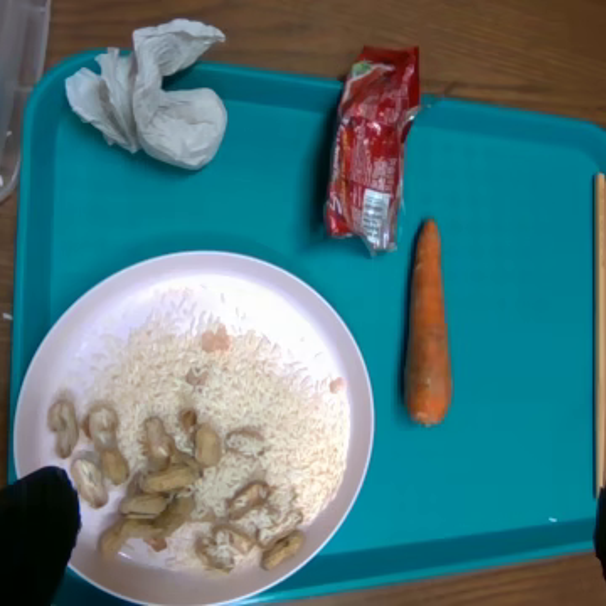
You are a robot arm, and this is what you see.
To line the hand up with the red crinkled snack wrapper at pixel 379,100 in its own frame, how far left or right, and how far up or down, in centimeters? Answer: right 2.6 centimeters, up 3.7 centimeters
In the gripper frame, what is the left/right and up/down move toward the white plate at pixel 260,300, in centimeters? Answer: left 4.4 centimeters, down 6.4 centimeters
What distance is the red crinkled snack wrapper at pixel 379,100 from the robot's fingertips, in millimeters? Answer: 292 millimeters
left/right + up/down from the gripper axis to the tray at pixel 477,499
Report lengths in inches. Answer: right 3.6 inches, down 8.0 inches
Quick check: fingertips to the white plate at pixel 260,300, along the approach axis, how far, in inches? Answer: 8.4 inches
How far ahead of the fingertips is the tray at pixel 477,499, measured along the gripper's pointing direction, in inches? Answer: 7.8 inches
